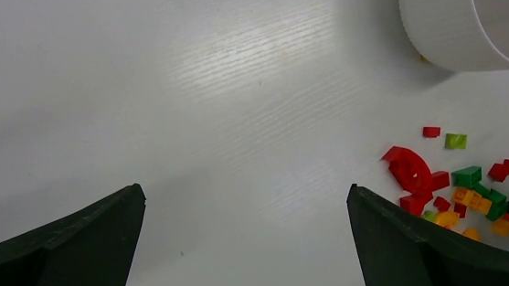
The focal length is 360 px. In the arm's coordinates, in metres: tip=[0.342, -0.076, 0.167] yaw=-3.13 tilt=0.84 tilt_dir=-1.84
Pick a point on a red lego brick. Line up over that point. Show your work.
Red lego brick: at (440, 203)
Where the gripper would land: (195, 159)
Error right in the picture ≈ 0.267 m
Error up in the picture ≈ -0.058 m
Picture right, in the arm's axes = (cos(yaw), sin(yaw)) = (cos(-3.13), sin(-3.13)) = (-1.000, -0.012)
Picture up, in the arm's axes = (-sin(yaw), cos(yaw)) = (0.012, -1.000)
Move = error right × picture right + error up × picture up = 0.267 × (-1.000, -0.012) + (-0.058) × (0.012, -1.000) = (-0.268, 0.055) m
Goal = tip + move = (0.342, -0.076) + (-0.268, 0.055) = (0.074, -0.021) m
Length of the move = √((-0.268)² + 0.055²) = 0.274 m
Lined up before moving (within 0.02 m)? 0.274 ≥ 0.02, so no
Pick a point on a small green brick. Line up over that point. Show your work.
Small green brick: at (469, 176)
Where the gripper would land: (195, 159)
Error right in the picture ≈ 0.291 m
Error up in the picture ≈ -0.028 m
Picture right, in the arm's axes = (cos(yaw), sin(yaw)) = (cos(-3.13), sin(-3.13)) = (-1.000, -0.012)
Picture up, in the arm's axes = (-sin(yaw), cos(yaw)) = (0.012, -1.000)
Move = error right × picture right + error up × picture up = 0.291 × (-1.000, -0.012) + (-0.028) × (0.012, -1.000) = (-0.291, 0.025) m
Goal = tip + move = (0.342, -0.076) + (-0.291, 0.025) = (0.051, -0.051) m
Length of the move = √((-0.291)² + 0.025²) = 0.292 m
Lined up before moving (within 0.02 m)? 0.292 ≥ 0.02, so no
